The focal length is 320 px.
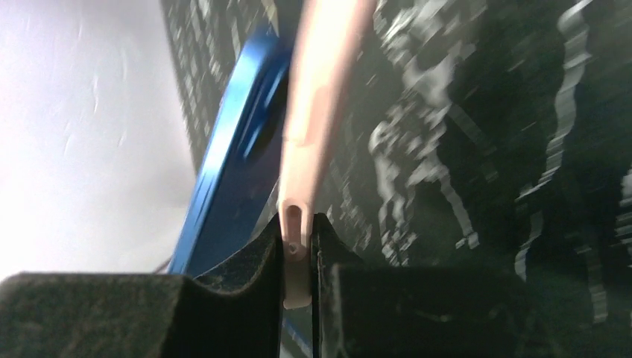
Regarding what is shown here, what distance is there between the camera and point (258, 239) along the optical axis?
0.110m

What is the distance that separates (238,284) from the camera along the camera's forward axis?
0.071 metres

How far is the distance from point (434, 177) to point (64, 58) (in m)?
0.676

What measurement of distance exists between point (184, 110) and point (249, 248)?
62.4 cm

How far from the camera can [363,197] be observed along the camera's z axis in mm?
236

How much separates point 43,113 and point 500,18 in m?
0.707

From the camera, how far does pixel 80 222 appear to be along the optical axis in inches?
24.66

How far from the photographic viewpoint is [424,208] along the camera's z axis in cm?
19.0

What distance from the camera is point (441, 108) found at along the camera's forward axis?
16.5 centimetres

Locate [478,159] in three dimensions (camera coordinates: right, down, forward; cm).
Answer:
(7.8, -1.1, 15.5)

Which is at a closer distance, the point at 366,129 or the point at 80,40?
the point at 366,129

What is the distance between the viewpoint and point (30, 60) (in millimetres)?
542

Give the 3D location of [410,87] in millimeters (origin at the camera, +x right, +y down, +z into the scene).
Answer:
(52, -52, 177)

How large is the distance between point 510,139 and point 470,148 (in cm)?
1.9

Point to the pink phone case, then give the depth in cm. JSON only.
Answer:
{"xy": [320, 89], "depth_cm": 7.9}

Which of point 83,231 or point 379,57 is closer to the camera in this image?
point 379,57

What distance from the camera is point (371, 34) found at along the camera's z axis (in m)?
0.191

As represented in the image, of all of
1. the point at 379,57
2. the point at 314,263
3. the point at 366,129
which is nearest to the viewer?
the point at 314,263
